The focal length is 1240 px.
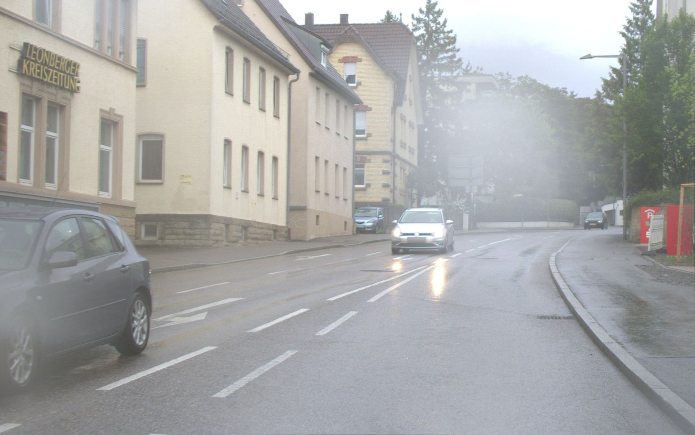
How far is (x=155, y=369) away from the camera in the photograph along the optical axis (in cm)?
1117

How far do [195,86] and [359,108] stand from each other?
22.3 m

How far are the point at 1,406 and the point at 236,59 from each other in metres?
33.0

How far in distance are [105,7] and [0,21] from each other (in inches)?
211

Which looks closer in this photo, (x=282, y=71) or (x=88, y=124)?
(x=88, y=124)

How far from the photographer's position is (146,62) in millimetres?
32588

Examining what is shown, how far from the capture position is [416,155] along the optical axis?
3149 inches

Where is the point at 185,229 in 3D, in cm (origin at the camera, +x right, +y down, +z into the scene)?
(-504, 51, 3928)

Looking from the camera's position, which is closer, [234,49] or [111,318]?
[111,318]

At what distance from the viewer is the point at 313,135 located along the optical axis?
52.5m

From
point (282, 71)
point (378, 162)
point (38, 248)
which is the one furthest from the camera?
point (378, 162)

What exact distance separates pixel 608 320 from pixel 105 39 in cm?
1780

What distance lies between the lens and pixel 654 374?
10.8m

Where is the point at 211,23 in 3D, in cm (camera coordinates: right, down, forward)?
(-424, -599, 3943)

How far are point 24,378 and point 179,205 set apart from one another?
30.0 meters

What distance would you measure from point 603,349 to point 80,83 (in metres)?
18.0

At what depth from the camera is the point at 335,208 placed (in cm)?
5574

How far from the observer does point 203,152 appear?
129ft

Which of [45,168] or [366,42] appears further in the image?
[366,42]

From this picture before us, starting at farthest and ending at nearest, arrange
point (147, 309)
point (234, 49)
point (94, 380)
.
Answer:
1. point (234, 49)
2. point (147, 309)
3. point (94, 380)

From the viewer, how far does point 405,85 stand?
7559 cm

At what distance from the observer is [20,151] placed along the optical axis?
2566cm

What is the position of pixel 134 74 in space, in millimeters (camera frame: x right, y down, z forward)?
(-5399, -3524, 31766)
